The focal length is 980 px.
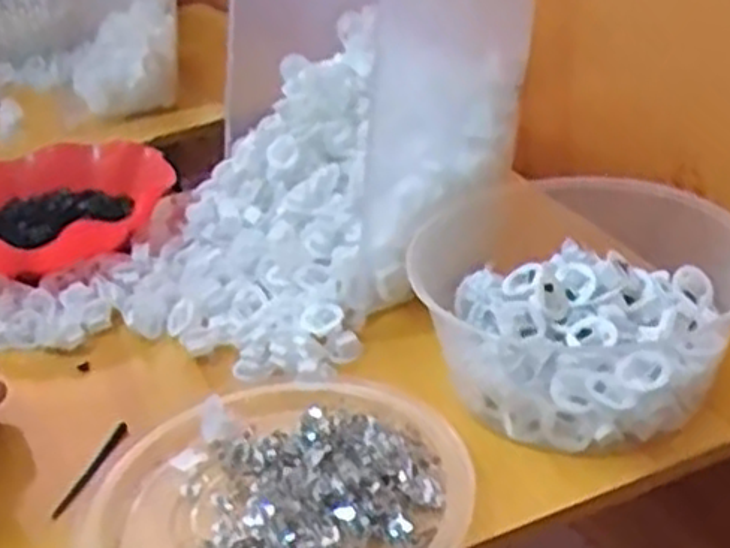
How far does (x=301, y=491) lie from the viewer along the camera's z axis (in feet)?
2.03

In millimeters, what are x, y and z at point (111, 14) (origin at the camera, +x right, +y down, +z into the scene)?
(-456, -467, 1776)

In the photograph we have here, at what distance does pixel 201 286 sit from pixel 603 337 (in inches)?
14.02

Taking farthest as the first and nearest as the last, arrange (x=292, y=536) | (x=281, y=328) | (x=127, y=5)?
(x=127, y=5), (x=281, y=328), (x=292, y=536)

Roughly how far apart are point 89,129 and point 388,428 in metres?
0.87

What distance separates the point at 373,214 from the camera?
2.669ft

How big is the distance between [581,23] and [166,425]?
60.8 cm

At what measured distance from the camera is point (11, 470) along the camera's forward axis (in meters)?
0.70

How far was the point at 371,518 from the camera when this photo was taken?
0.59 metres

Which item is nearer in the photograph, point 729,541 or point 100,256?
point 100,256

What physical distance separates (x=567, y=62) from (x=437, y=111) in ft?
0.89

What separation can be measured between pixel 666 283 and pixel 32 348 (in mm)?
512

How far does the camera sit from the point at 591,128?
1.06 m

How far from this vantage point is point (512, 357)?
667 millimetres

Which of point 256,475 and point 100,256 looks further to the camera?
point 100,256

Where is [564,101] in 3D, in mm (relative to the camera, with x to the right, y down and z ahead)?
(213, -185, 1040)

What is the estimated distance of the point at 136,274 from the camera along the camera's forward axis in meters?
0.88

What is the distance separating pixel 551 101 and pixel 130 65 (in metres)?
0.96

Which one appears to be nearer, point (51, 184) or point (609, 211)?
point (609, 211)

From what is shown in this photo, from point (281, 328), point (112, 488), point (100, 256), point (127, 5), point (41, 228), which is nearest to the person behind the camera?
point (112, 488)

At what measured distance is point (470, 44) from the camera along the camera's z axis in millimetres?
791

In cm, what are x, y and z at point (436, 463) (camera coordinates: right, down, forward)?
(4.6, 12.2, 62.9)

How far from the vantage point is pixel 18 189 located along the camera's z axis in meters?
1.03
